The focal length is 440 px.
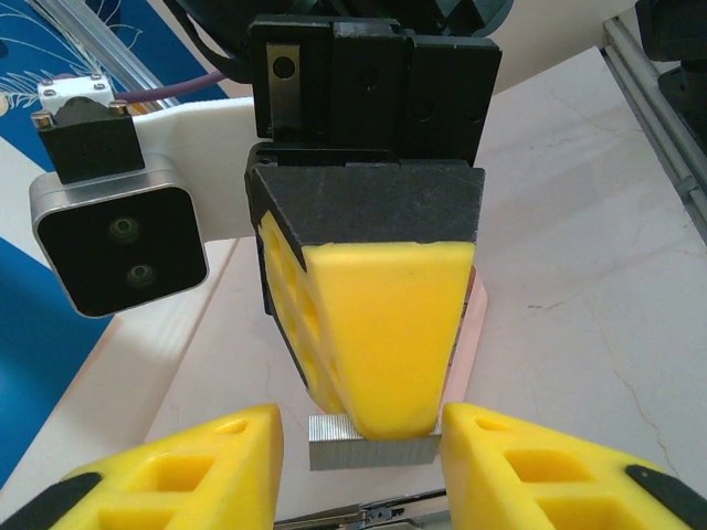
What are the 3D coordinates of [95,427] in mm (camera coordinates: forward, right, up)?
(603, -362, -229)

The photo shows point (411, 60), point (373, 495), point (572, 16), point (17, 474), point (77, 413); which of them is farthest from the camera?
point (572, 16)

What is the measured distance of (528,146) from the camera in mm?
551

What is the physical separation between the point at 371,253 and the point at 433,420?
34mm

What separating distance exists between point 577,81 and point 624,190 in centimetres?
24.0

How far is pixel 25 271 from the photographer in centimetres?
59.0

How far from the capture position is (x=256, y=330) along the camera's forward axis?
0.65 metres

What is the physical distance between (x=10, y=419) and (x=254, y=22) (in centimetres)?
63.1

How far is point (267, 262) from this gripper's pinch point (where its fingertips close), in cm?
5.2

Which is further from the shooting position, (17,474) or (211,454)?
(17,474)

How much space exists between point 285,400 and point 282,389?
0.02 m

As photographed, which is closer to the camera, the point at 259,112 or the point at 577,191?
the point at 259,112

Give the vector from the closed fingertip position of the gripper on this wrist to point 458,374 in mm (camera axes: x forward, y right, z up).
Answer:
(294, 92, -64)

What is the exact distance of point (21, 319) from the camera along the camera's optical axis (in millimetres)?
569

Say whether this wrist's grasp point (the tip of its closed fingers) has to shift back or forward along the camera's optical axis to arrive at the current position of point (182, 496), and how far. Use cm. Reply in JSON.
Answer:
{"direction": "back", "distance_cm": 3.5}

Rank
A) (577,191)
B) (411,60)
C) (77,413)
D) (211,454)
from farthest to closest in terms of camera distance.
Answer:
(77,413)
(577,191)
(411,60)
(211,454)

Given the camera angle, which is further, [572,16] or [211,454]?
[572,16]

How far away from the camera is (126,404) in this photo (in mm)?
646

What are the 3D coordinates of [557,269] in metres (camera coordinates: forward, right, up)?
(0.407, 0.191, -0.005)

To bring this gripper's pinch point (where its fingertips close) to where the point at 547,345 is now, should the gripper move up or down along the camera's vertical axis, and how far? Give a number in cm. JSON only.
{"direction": "down", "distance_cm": 3.3}

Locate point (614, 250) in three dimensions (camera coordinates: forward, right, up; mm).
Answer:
(385, 233, 13)

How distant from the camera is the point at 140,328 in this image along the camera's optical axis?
0.70 m

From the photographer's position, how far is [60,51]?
0.72 m

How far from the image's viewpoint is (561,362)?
0.35 metres

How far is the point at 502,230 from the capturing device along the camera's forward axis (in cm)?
48.3

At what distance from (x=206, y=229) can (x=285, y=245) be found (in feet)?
0.22

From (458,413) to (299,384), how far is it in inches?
17.81
